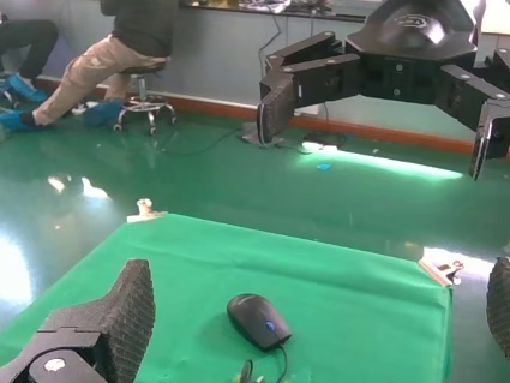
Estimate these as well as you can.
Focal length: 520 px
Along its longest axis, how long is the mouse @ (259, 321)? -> 9.7 cm
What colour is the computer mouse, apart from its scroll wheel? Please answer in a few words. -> Black or dark grey
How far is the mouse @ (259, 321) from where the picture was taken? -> 70.8 cm
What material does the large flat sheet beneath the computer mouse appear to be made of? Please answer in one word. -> Fabric
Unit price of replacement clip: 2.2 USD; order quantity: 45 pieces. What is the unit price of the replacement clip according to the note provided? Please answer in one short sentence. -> The unit price of the replacement clip is 2.2 USD.
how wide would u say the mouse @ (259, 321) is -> 5.9 cm
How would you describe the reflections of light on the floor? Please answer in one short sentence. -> The glossy floor shows several bright, glaring reflections of light.
